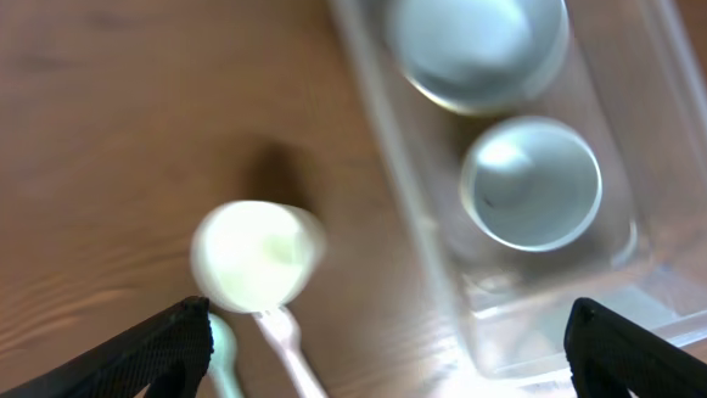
Please indicate whether the fork @ (x=275, y=319) is to the right or left of the gripper jaws in the image.
A. left B. right
-> A
From the camera's view, does the container @ (x=667, y=262) sit to the right or to the left of the fork @ (x=275, y=319)?
A. left B. right
-> B
After a forward step of 0.3 m, would the gripper's fingertips sit beyond the fork @ (x=275, y=319)?
A. Yes B. No
-> A
If the gripper has to avoid the fork @ (x=275, y=319), which way should it move vertically in the image, up or down?
A. down B. up
-> B
